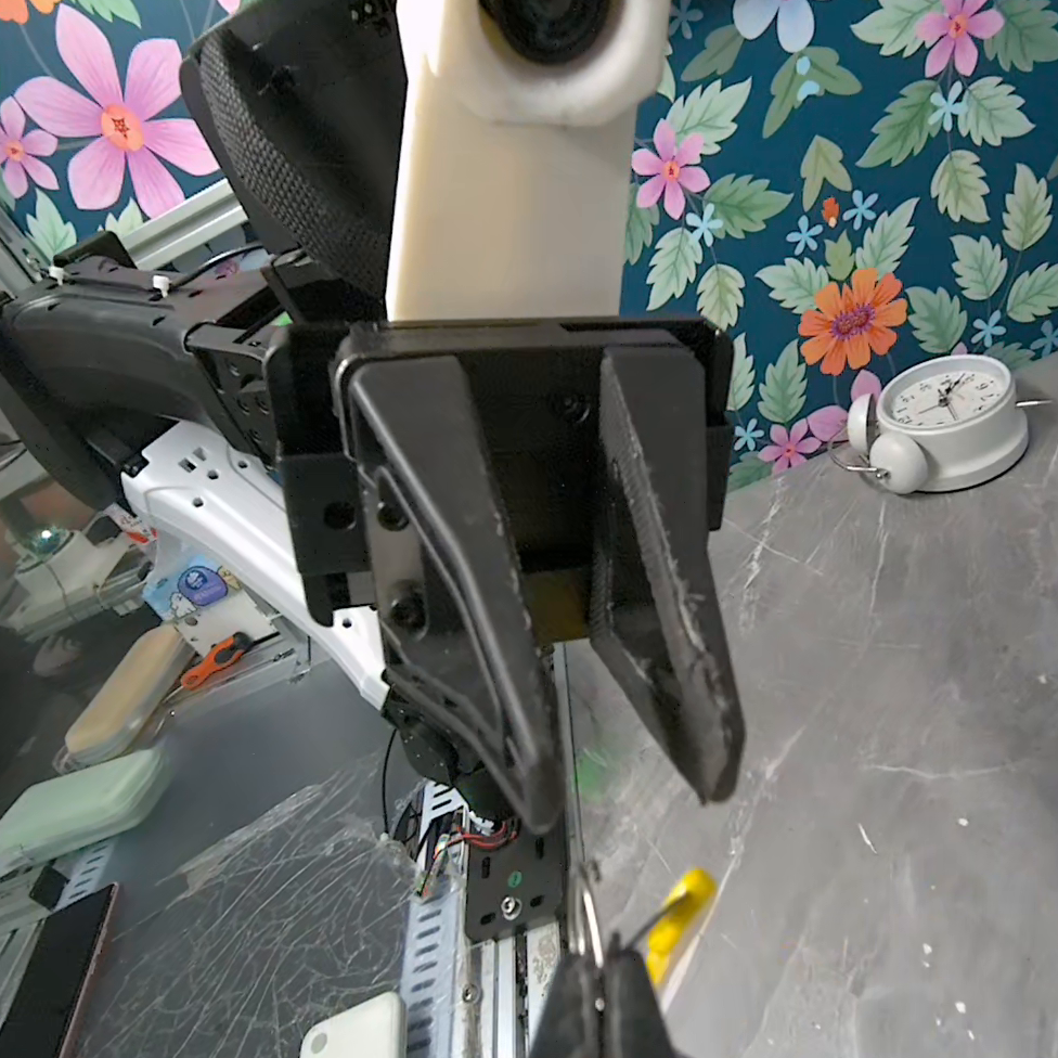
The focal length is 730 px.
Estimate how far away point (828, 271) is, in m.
0.684
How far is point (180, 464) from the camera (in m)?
0.419
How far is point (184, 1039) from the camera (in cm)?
49.5
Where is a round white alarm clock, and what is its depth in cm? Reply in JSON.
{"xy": [941, 433], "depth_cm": 57.0}
